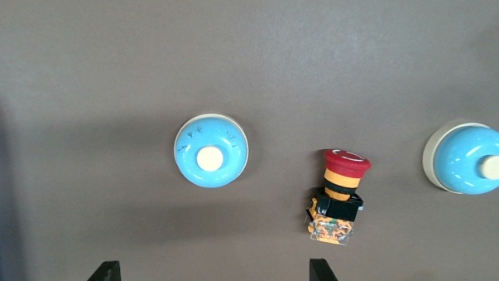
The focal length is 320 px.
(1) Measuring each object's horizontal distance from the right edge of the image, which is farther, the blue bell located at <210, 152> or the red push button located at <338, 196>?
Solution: The blue bell
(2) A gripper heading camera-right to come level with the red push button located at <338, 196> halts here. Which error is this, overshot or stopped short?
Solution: Stopped short
